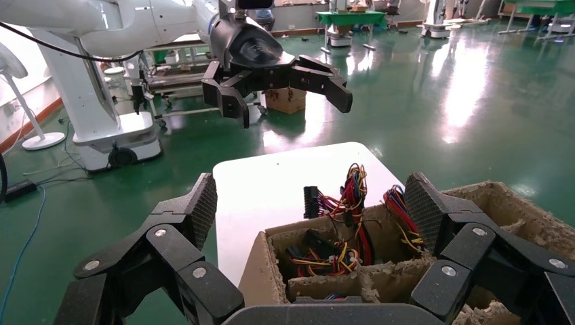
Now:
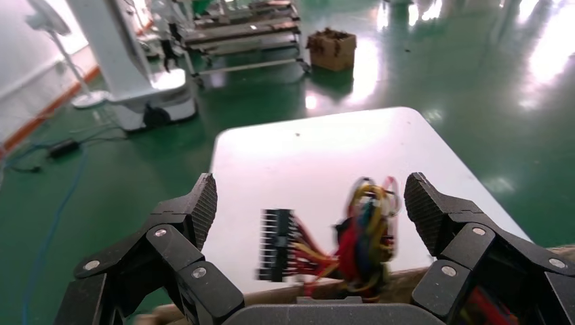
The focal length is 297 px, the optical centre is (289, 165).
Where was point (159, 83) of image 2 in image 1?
[125, 125]
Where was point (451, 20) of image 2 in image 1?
[382, 71]
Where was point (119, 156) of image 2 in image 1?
[83, 196]
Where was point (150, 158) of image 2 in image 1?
[117, 197]
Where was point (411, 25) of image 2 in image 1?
[350, 74]
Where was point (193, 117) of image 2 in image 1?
[159, 156]
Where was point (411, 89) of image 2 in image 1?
[355, 128]
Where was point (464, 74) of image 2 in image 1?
[395, 115]
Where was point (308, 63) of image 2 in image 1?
[265, 107]
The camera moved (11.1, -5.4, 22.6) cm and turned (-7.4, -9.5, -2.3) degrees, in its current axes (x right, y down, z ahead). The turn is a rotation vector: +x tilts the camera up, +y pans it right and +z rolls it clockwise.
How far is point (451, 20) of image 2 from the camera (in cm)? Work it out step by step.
In image 1: (382, 71)
Lens distortion: small
With the camera's turn undone = (382, 71) rotated by (7.4, 9.5, 2.3) degrees = (452, 23)
Disparity in y = 23 - 20 = 3 px, too small to triangulate
Estimated depth ≈ 349.4 cm
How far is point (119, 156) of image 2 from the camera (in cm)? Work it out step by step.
In image 1: (83, 196)
Lens distortion: small
With the camera's turn undone = (83, 196) rotated by (7.4, 9.5, 2.3) degrees = (149, 150)
Disparity in x = 149 - 119 = 30 px
Pixels from centre = 149 - 289 = -140 px
Depth = (focal length · move right - pixels from centre · move ahead) / disparity = (297 · 11.1 - (-140) · 22.6) / 30 = (3296.7 - (-3164)) / 30 = 6460.7 / 30 = 215.4 cm
